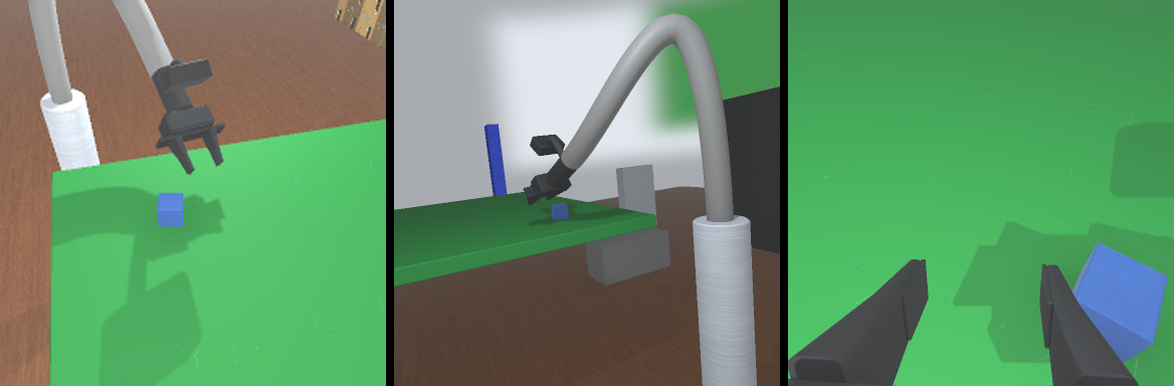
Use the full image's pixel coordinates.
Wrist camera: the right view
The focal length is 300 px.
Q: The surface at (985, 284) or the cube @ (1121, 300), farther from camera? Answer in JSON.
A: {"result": "surface at (985, 284)"}
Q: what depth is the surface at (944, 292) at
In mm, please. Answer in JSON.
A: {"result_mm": 173}
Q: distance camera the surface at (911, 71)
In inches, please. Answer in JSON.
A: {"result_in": 13.7}
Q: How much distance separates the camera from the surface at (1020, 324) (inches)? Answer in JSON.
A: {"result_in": 6.4}
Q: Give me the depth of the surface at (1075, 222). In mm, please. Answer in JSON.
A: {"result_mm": 208}
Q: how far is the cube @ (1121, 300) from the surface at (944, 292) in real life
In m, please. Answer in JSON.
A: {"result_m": 0.095}
